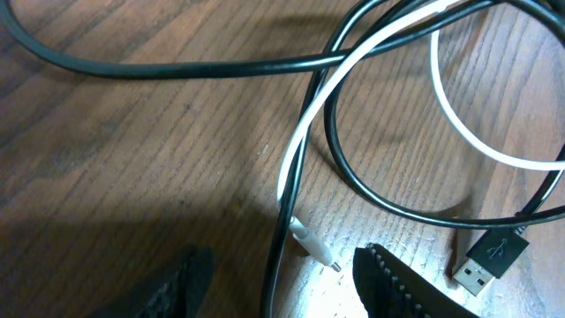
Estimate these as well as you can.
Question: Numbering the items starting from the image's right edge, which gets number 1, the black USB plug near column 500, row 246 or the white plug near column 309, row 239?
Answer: The black USB plug

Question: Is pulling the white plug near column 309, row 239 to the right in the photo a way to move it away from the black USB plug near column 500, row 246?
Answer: No

